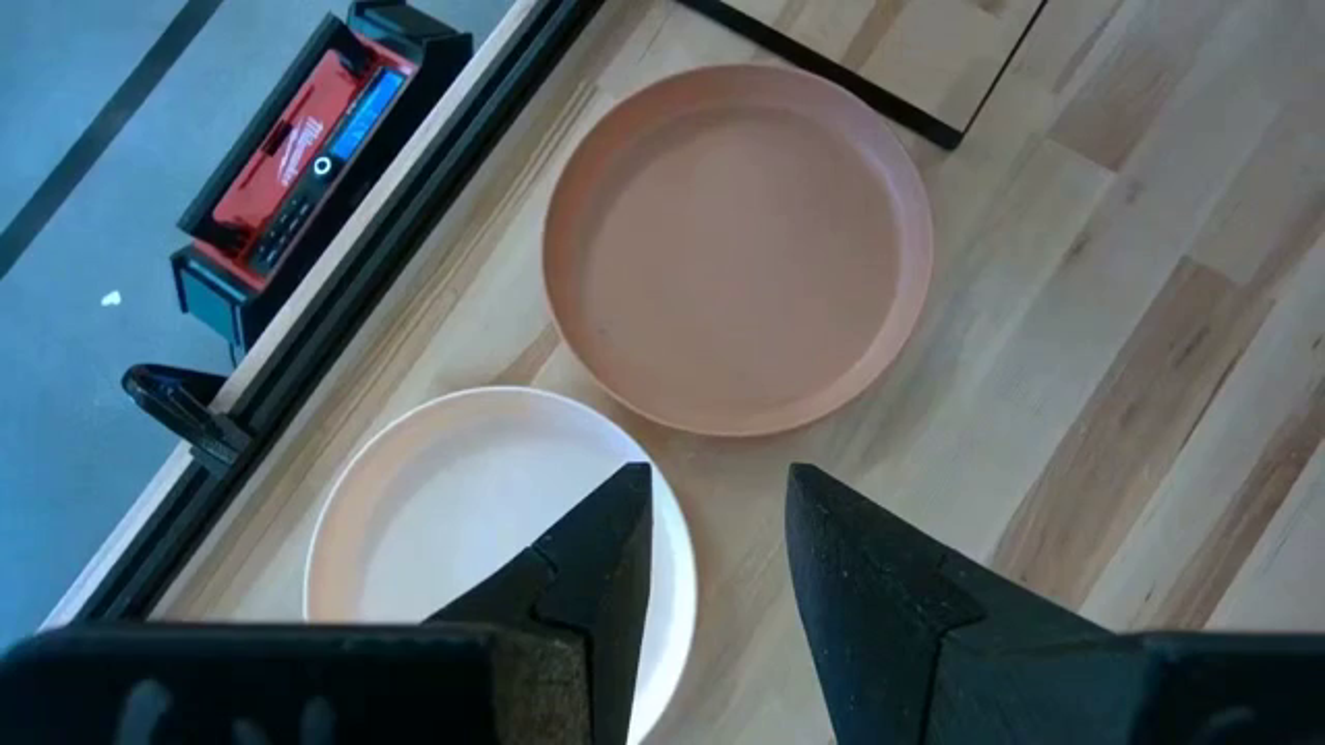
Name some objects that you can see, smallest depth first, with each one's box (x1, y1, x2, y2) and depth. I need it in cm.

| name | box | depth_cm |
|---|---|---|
| black clamp | [122, 364, 251, 476] | 33.2 |
| white plate | [304, 387, 698, 743] | 33.7 |
| red electronic device | [172, 0, 472, 350] | 92.3 |

